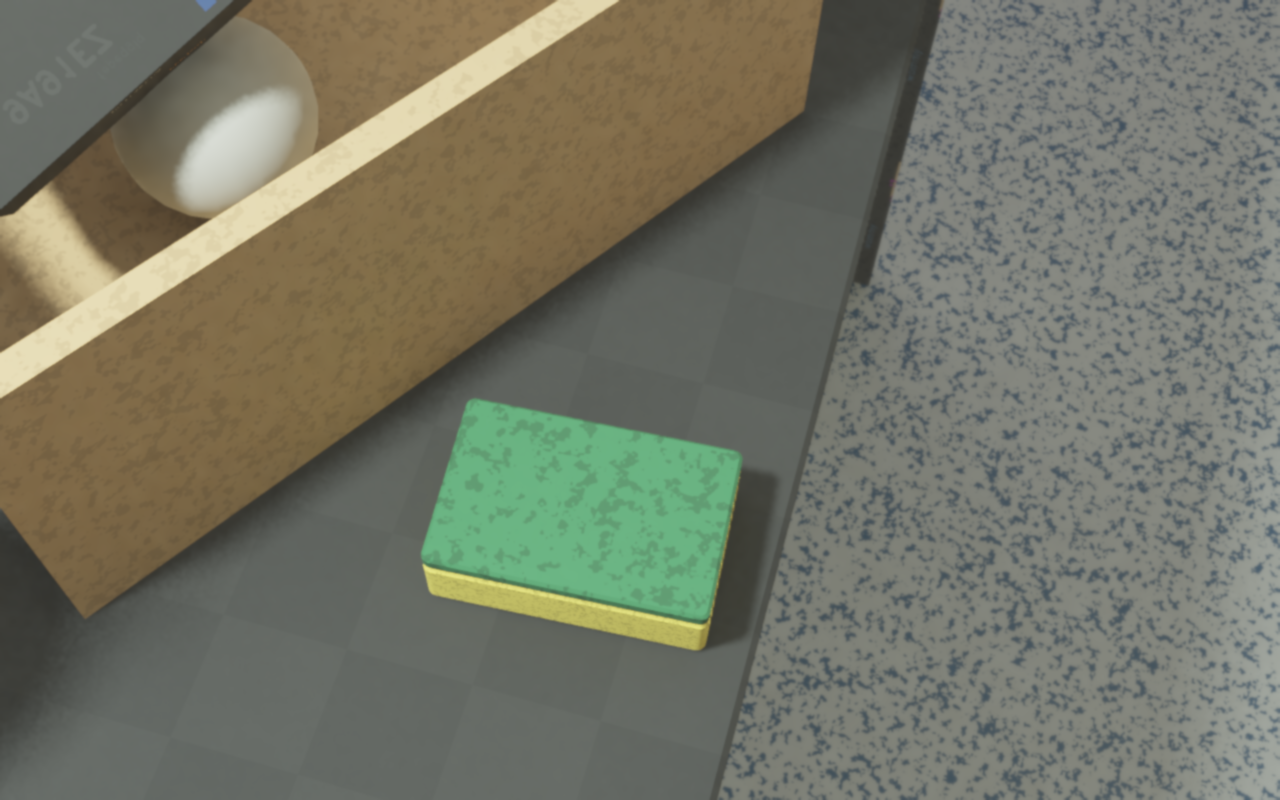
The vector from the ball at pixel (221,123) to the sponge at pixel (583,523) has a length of 169 millimeters.
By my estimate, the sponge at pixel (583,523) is 479 millimeters from the camera.
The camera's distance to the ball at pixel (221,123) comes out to 507 millimeters.
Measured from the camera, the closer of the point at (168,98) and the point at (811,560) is the point at (168,98).
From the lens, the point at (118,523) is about 467 millimeters away.
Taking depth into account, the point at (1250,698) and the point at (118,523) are 1204 millimeters apart.
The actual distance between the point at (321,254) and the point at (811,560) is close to 1087 millimeters.
